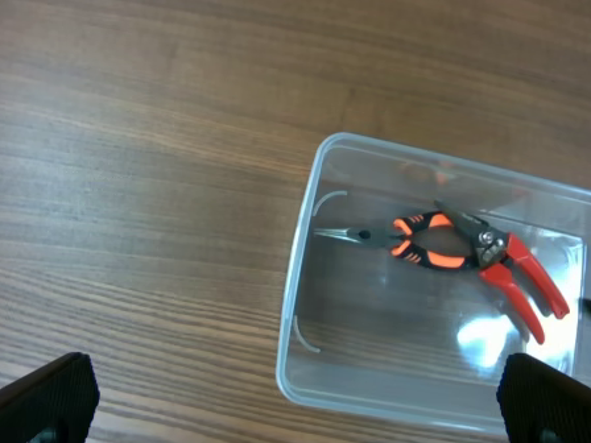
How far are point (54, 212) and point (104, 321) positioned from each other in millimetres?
99

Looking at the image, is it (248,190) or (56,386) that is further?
(248,190)

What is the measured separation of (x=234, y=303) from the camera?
368 millimetres

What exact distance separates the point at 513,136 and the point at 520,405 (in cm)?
39.7

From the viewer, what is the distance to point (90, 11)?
37.9cm

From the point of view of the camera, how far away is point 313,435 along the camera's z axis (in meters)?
0.365

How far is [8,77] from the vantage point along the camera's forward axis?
36.3 cm

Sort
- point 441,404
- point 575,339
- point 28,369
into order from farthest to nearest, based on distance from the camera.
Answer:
point 575,339
point 441,404
point 28,369

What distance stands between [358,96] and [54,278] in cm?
30.9

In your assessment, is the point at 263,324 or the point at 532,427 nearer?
the point at 532,427

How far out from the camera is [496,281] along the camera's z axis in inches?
15.52

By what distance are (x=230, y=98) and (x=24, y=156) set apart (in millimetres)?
179

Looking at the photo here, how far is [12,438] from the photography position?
70 mm

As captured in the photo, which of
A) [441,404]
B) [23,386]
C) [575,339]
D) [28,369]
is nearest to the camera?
[23,386]

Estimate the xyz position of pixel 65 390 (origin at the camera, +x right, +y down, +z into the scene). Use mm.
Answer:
(-45, 33, 84)

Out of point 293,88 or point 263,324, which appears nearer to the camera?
point 263,324

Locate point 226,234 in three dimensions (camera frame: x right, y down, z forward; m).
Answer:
(-0.060, 0.011, 0.373)

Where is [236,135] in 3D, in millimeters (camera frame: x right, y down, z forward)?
(-52, -77, 384)

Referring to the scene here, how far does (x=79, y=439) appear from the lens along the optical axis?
0.090m

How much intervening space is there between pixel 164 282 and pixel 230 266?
2.21 inches

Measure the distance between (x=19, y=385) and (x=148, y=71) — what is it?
0.354 metres

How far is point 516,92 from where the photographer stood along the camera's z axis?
1.408ft

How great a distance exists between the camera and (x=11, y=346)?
34.1 cm
